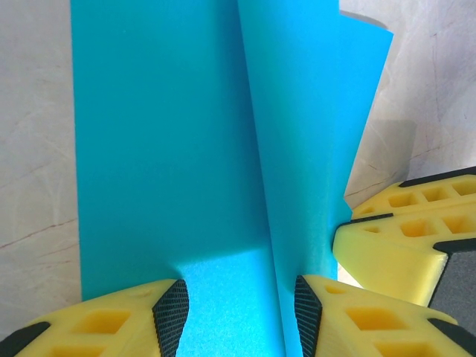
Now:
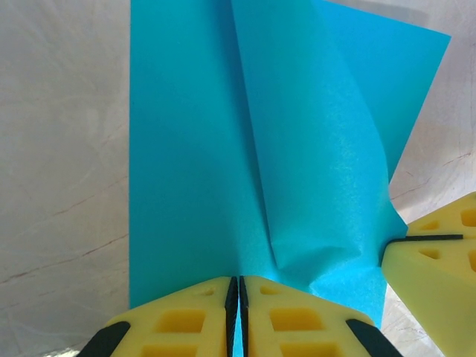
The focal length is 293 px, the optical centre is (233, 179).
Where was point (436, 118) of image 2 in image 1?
[400, 111]
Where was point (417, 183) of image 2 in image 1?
[383, 177]
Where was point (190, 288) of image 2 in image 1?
[127, 288]
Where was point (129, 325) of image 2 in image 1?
on the gripper
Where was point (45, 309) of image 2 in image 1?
out of view
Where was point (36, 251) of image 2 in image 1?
out of view
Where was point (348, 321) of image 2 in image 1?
on the gripper
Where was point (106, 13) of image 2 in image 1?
out of view
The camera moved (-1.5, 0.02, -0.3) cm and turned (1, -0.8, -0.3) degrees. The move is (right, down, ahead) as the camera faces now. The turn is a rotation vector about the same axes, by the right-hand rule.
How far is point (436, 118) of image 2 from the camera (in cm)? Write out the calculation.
In image 1: (400, 111)
Lens distortion: small
Without the rotation = (400, 111) rotated by (-1, 0.8, 0.3) degrees = (405, 117)
Disparity in x = 405 - 436 = -31 px
Pixels from centre = 405 - 233 = 172 px
Depth = (focal length * move right - pixels from centre * move ahead) / disparity = (293 * (-1.5) - 172 * (-0.3)) / (-31) = (-439.5 - (-51.6)) / (-31) = -387.9 / (-31) = 12.5 cm
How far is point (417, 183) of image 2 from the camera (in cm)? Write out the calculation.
In image 1: (383, 177)
Lens distortion: small
Without the rotation = (383, 177) rotated by (-1, 0.8, 0.3) degrees = (388, 183)
Disparity in x = 388 - 417 = -29 px
Pixels from centre = 388 - 233 = 155 px
Depth = (focal length * move right - pixels from centre * move ahead) / disparity = (293 * (-1.5) - 155 * (-0.3)) / (-29) = (-439.5 - (-46.5)) / (-29) = -393 / (-29) = 13.6 cm
